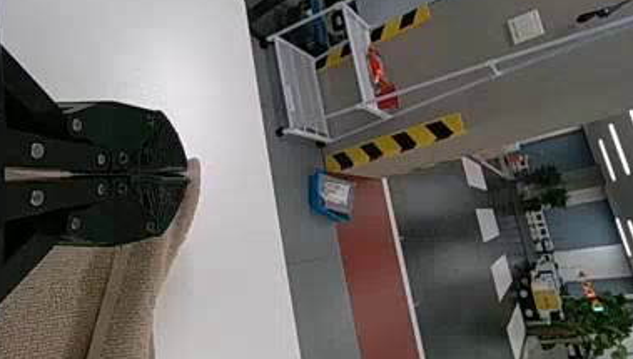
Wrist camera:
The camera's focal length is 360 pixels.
farther from camera: point x=329, y=271 than point x=368, y=276? No
From the camera, how far is point x=498, y=40? 1.68 m
What depth does the camera see point x=303, y=326 at? 1.64 m
Is point x=498, y=17 out past 0.81 m from the camera? Yes
which one is more distant point x=351, y=79 or point x=227, y=349 Point x=351, y=79
Point x=227, y=349 and point x=303, y=326: distance? 1.42 m
Can you measure point x=329, y=271 to point x=498, y=40? 1.40 m
